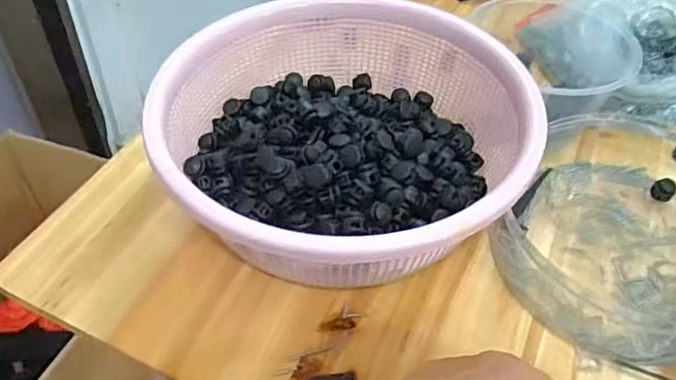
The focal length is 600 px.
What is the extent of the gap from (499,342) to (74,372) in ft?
1.928

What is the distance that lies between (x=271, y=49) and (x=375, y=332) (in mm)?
330

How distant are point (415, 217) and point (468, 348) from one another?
0.095 meters

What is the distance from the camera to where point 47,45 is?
1.242 m

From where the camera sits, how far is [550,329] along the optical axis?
0.420m

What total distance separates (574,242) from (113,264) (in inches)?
14.02

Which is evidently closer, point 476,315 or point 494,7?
point 476,315

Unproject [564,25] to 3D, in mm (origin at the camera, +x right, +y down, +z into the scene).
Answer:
(224, -162, 599)

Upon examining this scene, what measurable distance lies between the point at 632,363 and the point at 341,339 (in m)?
0.193

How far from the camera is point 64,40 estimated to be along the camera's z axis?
125.7 centimetres

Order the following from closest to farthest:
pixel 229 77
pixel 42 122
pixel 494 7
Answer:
pixel 229 77 < pixel 494 7 < pixel 42 122

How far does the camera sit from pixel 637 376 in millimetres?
397

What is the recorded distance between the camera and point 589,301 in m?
0.425

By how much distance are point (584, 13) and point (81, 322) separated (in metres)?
0.521

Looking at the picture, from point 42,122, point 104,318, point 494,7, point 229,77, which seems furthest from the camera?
point 42,122

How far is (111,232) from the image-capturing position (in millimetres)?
470

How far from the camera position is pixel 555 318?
42.5cm

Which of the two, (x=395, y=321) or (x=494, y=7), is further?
(x=494, y=7)

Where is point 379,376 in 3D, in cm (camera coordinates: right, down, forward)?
(2.7, 12.3, 39.5)

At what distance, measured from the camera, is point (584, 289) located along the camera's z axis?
1.419 feet

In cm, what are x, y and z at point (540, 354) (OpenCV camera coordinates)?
(13.7, 11.1, 40.9)

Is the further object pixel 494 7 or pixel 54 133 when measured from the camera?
pixel 54 133

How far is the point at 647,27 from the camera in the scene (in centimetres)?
62.2
